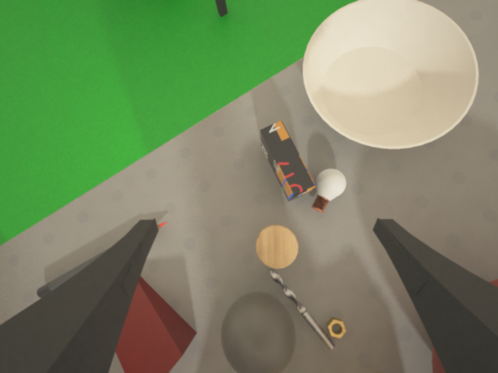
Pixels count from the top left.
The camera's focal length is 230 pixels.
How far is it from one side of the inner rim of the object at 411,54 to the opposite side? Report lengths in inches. 5
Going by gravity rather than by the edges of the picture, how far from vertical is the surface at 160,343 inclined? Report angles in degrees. 69
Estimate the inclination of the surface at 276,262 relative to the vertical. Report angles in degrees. 90
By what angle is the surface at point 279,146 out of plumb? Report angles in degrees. 90
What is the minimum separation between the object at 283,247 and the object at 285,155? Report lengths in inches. 1
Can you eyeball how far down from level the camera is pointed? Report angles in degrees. 80
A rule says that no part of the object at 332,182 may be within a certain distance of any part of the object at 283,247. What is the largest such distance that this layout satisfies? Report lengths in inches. 1
